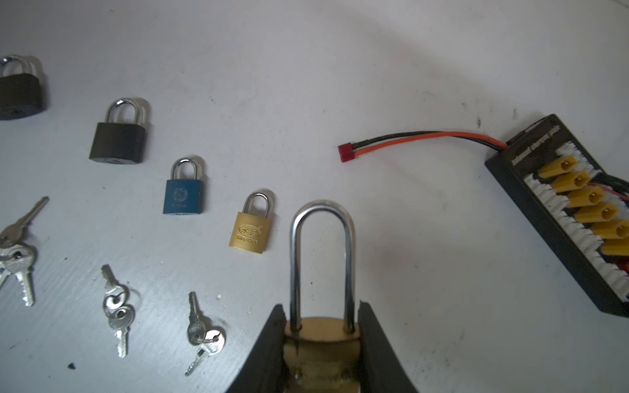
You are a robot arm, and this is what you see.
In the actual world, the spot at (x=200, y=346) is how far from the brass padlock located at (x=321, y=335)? Approx. 12.3cm.
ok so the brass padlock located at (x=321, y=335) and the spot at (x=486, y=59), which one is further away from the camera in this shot The spot at (x=486, y=59).
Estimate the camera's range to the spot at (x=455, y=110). Approx. 20.2cm.
